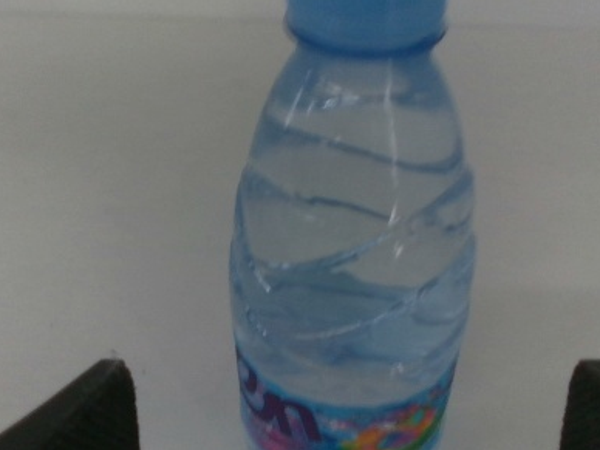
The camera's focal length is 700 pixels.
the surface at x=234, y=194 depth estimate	350 mm
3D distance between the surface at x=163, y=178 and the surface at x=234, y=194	39 mm
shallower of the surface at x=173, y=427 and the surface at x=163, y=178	the surface at x=173, y=427
